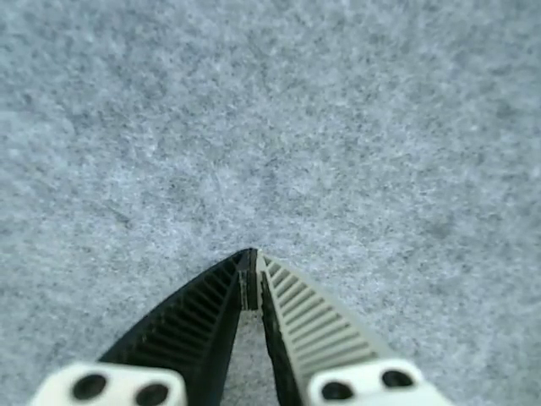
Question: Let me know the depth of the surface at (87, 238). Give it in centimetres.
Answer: The depth is 13.4 centimetres.

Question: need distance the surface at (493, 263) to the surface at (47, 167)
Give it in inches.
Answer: Close to 6.3 inches.

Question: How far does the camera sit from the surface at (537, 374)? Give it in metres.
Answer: Its depth is about 0.166 metres.

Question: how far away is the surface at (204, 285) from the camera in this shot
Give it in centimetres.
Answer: Maybe 12.6 centimetres.

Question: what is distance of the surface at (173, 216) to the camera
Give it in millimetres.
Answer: I'd say 132 millimetres.

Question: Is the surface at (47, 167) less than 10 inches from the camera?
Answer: Yes.

